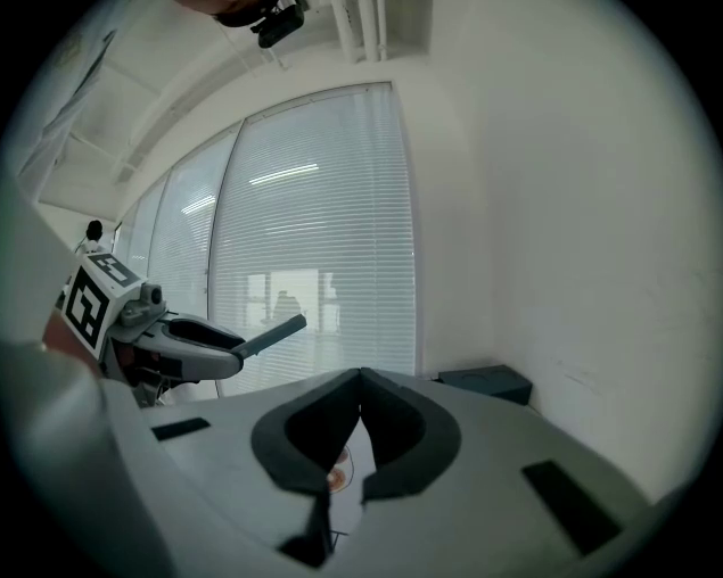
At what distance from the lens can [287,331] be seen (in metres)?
0.171

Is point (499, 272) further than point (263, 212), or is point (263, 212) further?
point (263, 212)

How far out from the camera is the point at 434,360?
0.567m

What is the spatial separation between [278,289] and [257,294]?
114mm

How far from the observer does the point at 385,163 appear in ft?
2.088

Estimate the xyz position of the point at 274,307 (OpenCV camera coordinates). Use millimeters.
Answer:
(-375, 82, 698)

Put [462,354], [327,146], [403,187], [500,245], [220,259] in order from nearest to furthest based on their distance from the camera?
[500,245]
[462,354]
[403,187]
[327,146]
[220,259]

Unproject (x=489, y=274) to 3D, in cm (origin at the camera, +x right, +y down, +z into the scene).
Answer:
(46.0, -5.1, 53.7)

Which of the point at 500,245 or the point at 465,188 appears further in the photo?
the point at 465,188

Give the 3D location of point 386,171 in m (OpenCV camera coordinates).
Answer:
(0.105, -0.495, 0.635)

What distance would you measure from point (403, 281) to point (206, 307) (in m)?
1.008

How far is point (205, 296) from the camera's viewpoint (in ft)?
2.447

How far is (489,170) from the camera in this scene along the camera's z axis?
46.5cm

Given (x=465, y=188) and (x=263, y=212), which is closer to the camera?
(x=465, y=188)

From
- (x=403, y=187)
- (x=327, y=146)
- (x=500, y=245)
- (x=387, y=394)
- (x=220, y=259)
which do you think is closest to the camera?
(x=387, y=394)

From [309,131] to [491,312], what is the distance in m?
1.201

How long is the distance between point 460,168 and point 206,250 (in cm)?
131.2

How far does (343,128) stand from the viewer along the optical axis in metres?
0.672

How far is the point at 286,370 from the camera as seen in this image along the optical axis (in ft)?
2.244

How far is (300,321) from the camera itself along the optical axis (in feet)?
0.582

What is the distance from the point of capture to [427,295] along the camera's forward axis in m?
0.582

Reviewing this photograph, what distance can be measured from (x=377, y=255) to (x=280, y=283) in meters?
0.423

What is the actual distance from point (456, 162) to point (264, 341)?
2.845ft
